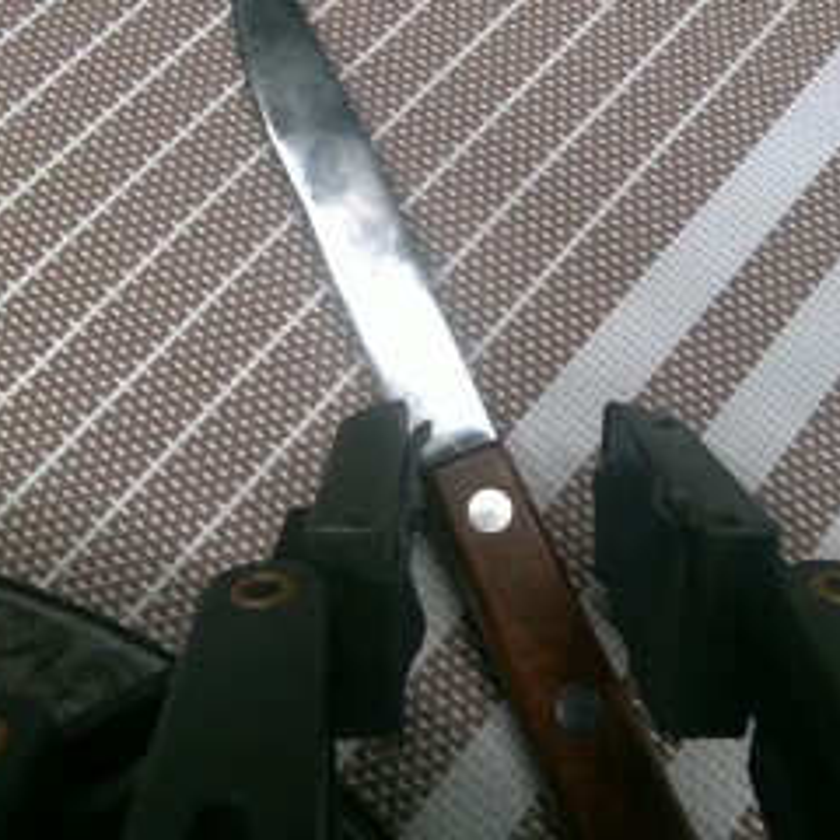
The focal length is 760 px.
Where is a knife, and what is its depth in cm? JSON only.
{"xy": [614, 796], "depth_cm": 7.8}
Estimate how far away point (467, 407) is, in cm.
10.9
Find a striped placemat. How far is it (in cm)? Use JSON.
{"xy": [792, 225], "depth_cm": 12.8}
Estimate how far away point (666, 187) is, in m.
0.129
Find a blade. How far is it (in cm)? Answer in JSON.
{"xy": [376, 260], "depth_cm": 11.7}
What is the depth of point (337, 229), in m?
0.119
